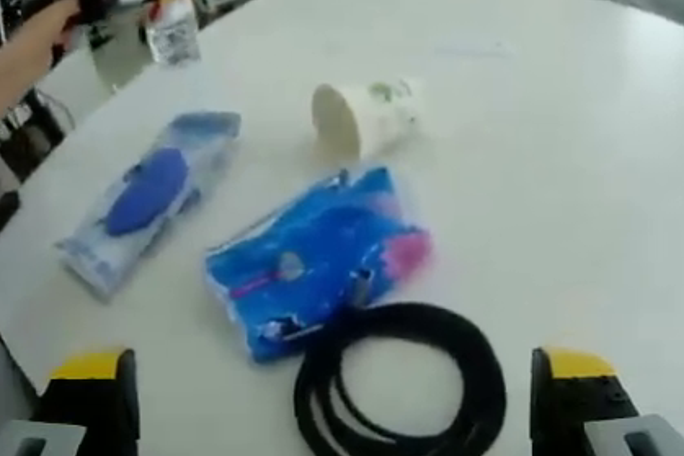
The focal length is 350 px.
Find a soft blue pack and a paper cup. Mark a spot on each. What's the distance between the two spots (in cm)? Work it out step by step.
Soft blue pack: at (177, 175), depth: about 30.6 cm
Paper cup: at (358, 118), depth: about 23.9 cm
Difference across the image: about 16.8 cm
Depth difference = 30.6 - 23.9 = 6.7 cm
Total distance = sqrt(difference across the image^2 + depth difference^2) = sqrt(16.8^2 + 6.7^2) = 18.1 cm
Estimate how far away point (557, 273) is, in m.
0.18
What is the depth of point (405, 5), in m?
0.61
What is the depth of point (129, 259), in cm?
25.0
